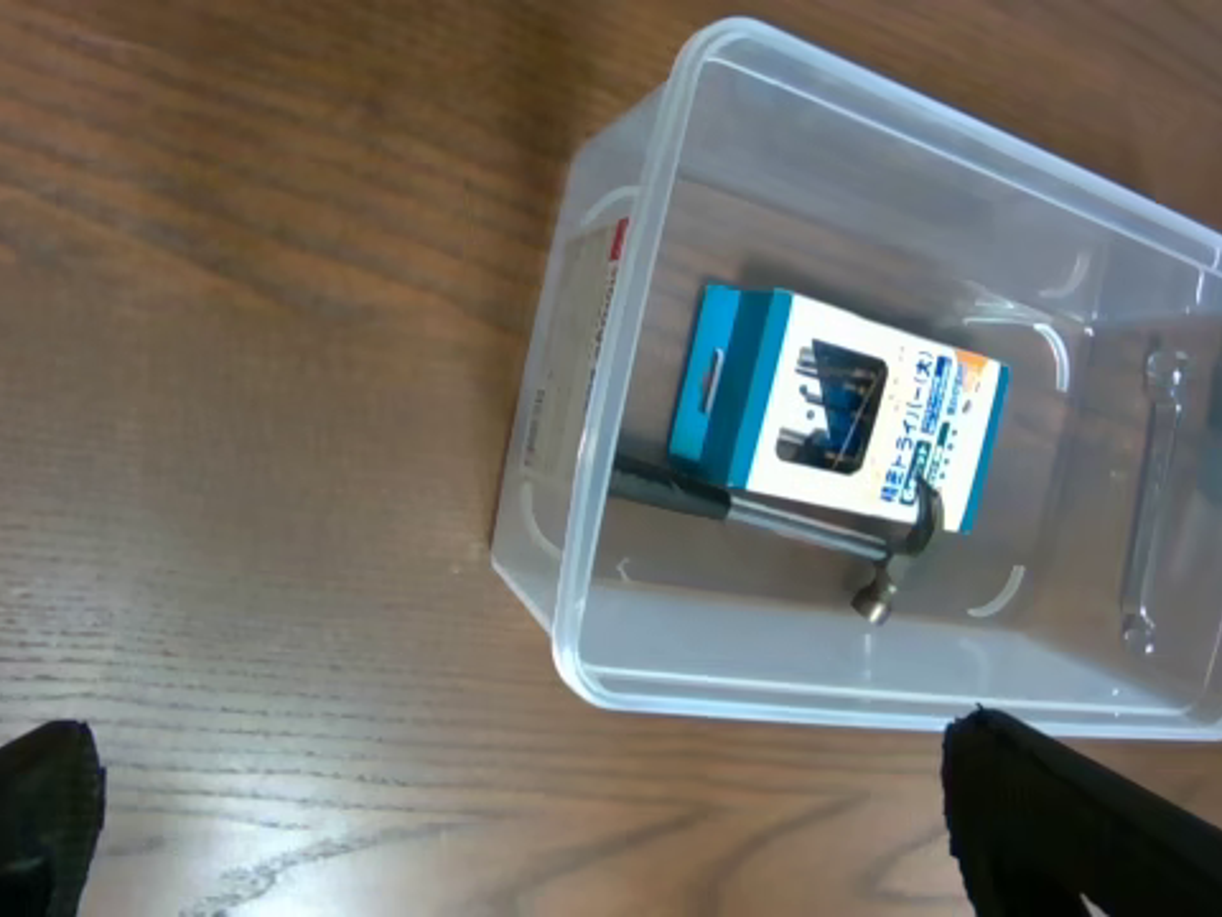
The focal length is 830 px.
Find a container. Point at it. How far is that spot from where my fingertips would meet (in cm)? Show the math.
Where the fingertips would meet: at (544, 753), depth ≈ 9.5 cm
Container: at (785, 174), depth ≈ 31.3 cm
Ahead = object depth - fingertip depth = 31.3 - 9.5 = 21.8 cm
Right of the fingertips ≈ 8.9 cm
Down from the fingertips ≈ -14.2 cm
Total distance = sqrt(ahead^2 + right^2 + down^2) = sqrt(21.8^2 + 8.9^2 + (-14.2)^2) = 27.5 cm
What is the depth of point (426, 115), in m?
0.281
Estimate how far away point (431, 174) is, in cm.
28.3
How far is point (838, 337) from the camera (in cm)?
31.8
